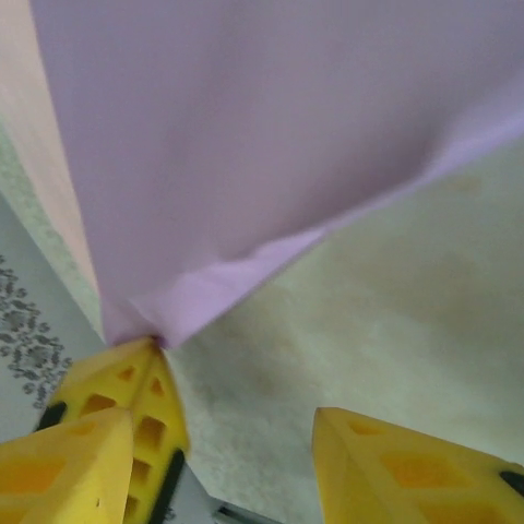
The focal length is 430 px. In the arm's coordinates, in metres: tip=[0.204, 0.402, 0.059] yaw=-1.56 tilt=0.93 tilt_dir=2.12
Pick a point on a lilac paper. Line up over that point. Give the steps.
Lilac paper: pixel (231, 130)
Spot straight below the gripper: (365, 303)
Gap right in the picture: about -0.053 m
Gap up in the picture: about 0.028 m
Picture right, in the arm's axes = (cos(yaw), sin(yaw)) = (cos(-1.56), sin(-1.56)) = (0.011, -1.000)
Picture up, in the arm's axes = (-sin(yaw), cos(yaw)) = (1.000, 0.011)
Move = gap right * picture right + gap up * picture up = -0.053 * (0.011, -1.000) + 0.028 * (1.000, 0.011) = (0.027, 0.053) m
Target = tip + move = (0.204, 0.402) + (0.027, 0.053) = (0.231, 0.455) m
Length of the move = sqrt(0.027^2 + 0.053^2) = 0.059 m
Lined up to begin with (within 0.02 m)? 0.059 >= 0.02, so no
